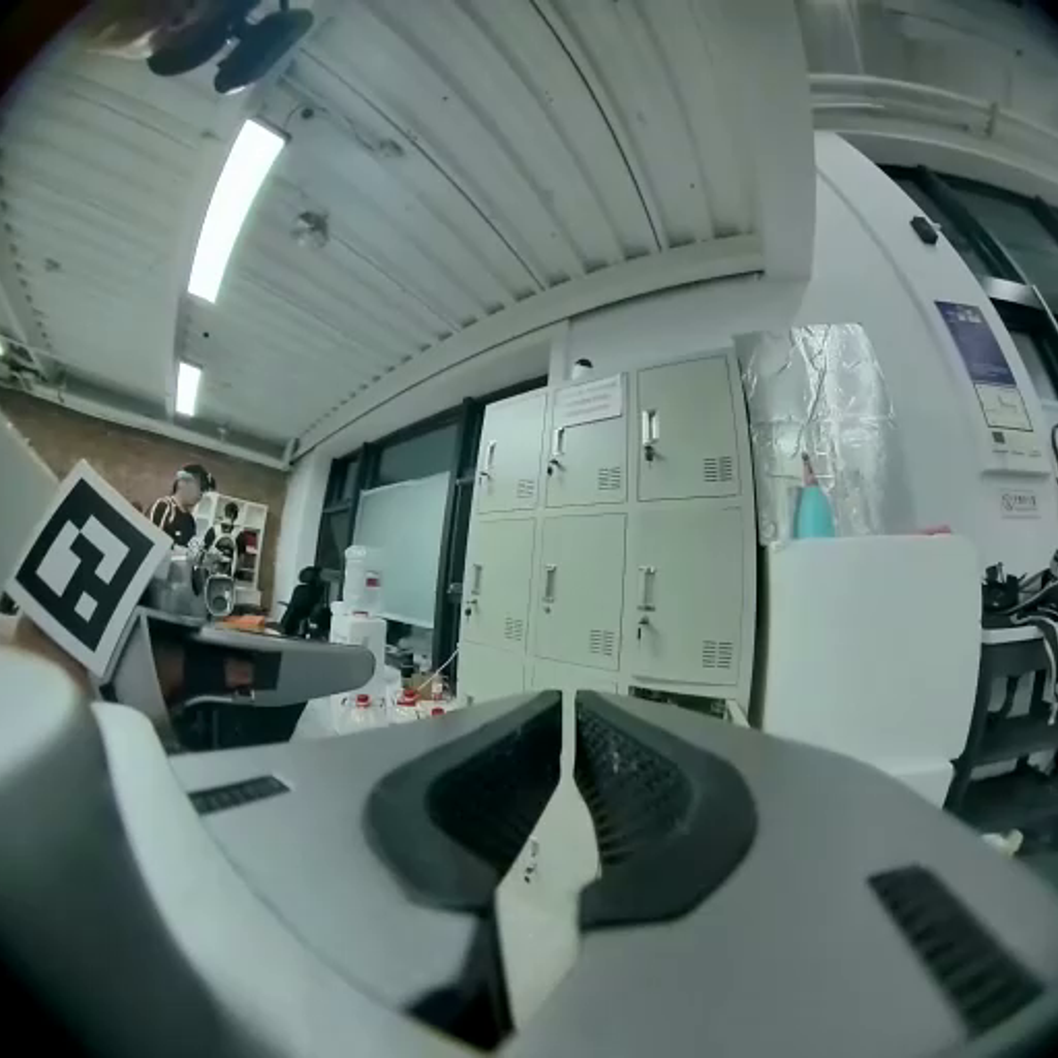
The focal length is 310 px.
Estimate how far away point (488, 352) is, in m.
1.766
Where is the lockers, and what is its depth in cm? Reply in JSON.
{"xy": [614, 561], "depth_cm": 77.5}
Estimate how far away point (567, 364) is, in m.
1.489
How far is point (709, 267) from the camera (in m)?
1.161
